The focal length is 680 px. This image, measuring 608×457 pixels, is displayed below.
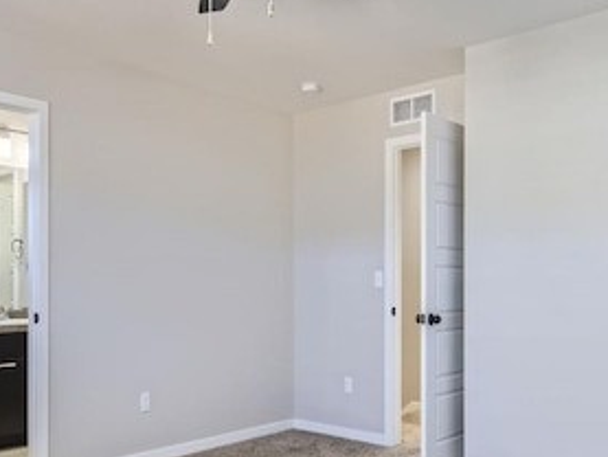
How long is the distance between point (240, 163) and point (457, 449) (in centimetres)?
251

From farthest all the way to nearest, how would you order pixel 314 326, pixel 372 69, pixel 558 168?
pixel 314 326 > pixel 372 69 > pixel 558 168

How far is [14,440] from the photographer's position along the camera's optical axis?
15.6 ft

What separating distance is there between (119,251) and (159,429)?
1.19 meters

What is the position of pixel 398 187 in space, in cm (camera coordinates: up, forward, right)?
(27, 495, 67)

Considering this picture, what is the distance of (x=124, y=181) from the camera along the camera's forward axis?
430 centimetres

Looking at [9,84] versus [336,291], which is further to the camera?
[336,291]

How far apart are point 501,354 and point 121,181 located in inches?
98.4

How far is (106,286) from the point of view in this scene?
4.16 m

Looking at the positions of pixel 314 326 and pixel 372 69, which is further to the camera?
pixel 314 326

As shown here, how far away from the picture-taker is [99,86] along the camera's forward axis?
421 cm

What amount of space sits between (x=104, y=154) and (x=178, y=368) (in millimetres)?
1466

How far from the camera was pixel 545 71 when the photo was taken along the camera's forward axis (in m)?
3.78

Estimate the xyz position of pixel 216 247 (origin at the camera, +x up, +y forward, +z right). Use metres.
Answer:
(-0.15, 4.87, -0.63)

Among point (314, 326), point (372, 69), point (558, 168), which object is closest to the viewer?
point (558, 168)

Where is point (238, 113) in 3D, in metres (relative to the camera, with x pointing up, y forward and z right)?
(0.82, 5.09, -0.48)

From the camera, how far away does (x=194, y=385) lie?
4.61 meters

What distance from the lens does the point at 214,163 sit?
4895 mm

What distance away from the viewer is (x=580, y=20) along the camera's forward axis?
3.67 metres

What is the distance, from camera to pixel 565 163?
12.1 feet

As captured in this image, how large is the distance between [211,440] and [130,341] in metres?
0.98

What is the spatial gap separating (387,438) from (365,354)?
614 mm
